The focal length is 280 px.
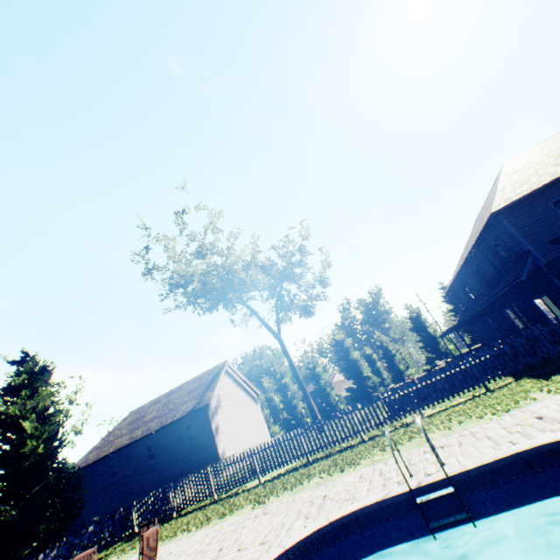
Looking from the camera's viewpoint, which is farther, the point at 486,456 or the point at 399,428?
the point at 399,428

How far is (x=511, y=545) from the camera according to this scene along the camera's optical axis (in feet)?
14.5

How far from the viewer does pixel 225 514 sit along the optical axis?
972 cm

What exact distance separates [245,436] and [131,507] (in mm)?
15206

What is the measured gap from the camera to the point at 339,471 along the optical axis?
8789 millimetres

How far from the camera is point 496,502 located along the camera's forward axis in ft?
15.1

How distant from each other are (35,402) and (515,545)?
22.8m

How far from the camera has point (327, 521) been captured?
5.23 m

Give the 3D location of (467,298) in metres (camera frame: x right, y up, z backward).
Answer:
(17.73, -1.78, -26.45)

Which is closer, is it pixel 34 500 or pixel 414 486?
pixel 414 486

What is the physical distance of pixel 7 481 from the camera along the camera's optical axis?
1473 cm

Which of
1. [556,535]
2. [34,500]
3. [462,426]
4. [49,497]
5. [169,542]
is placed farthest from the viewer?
[49,497]

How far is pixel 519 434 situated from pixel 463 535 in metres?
2.12

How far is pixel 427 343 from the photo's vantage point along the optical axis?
3691 centimetres

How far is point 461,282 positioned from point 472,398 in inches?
730

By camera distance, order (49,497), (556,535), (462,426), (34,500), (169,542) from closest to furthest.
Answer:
(556,535)
(462,426)
(169,542)
(34,500)
(49,497)

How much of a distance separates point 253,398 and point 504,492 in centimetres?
3268

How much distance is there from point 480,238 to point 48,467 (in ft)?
97.0

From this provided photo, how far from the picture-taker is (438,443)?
6.97 m

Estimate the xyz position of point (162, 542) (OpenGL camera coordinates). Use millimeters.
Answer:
(-4193, -9369, -9977)

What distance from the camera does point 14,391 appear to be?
17.4 meters

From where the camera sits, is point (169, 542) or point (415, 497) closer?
point (415, 497)

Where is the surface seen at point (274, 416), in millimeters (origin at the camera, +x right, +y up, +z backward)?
(-1275, -30689, -62750)
